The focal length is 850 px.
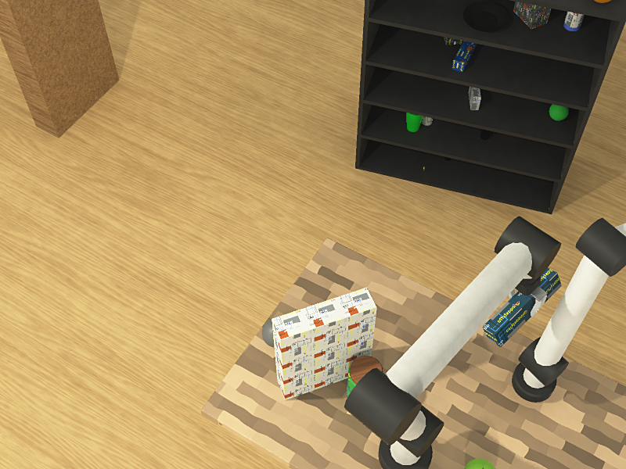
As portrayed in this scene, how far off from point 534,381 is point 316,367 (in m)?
0.470

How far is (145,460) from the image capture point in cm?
269.6

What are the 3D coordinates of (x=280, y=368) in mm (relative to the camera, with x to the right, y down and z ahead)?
(-68, 280, 1765)

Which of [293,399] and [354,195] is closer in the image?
[293,399]

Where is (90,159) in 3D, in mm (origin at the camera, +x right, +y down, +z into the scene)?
(-898, -305, 3413)

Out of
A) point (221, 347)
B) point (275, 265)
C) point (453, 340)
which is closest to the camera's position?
point (453, 340)

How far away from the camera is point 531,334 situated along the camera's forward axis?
2.948 m

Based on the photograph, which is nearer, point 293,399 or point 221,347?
point 293,399

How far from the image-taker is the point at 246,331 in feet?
9.711

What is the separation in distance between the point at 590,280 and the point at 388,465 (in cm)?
57.0

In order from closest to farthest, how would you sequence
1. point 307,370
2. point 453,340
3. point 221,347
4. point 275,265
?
point 453,340
point 307,370
point 221,347
point 275,265

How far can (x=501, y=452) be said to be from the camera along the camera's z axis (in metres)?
1.794

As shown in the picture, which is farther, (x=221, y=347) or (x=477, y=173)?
(x=477, y=173)

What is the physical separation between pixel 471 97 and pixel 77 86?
1.580 metres

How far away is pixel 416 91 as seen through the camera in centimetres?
307.6

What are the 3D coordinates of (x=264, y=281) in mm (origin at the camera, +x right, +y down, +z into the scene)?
(-175, 169, 3079)

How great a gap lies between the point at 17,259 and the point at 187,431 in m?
0.957

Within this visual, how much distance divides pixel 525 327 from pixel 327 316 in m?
1.500

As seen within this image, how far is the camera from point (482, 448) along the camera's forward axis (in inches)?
70.81

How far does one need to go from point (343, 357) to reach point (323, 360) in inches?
1.89

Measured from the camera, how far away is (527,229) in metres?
1.583

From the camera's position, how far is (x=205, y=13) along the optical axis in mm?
3912

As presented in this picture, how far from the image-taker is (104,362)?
113.96 inches
